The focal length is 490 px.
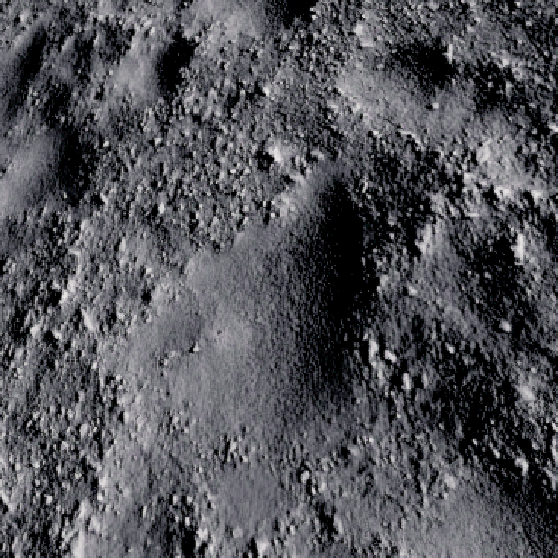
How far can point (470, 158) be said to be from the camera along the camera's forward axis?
2.57 m

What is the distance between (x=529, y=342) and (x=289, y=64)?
234 cm

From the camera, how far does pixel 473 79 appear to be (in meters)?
2.74

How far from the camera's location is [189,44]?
3.83 meters

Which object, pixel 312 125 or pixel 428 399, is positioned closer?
pixel 428 399

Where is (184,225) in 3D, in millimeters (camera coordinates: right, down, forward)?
(-619, -357, 3114)

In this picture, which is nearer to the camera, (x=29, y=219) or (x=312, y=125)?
(x=312, y=125)

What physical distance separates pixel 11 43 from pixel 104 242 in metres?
3.31

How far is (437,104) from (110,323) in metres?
2.36

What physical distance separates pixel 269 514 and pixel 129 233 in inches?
77.1

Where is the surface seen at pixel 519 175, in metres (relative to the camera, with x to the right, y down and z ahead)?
(1.18, -0.52, 2.44)

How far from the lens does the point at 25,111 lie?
437 centimetres

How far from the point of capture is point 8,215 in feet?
12.7

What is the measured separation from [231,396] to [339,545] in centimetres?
83

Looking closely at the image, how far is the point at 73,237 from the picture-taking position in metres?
3.46

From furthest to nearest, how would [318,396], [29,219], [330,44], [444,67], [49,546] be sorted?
[29,219], [330,44], [444,67], [49,546], [318,396]

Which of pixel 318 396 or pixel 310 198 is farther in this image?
pixel 310 198

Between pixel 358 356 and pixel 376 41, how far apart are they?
2.06 m

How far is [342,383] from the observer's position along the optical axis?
7.79 ft

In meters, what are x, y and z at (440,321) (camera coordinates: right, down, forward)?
(0.74, 0.19, 2.32)

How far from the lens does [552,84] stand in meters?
2.56

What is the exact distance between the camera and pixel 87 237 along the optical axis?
3.41m

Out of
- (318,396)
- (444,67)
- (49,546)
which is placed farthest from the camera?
(444,67)
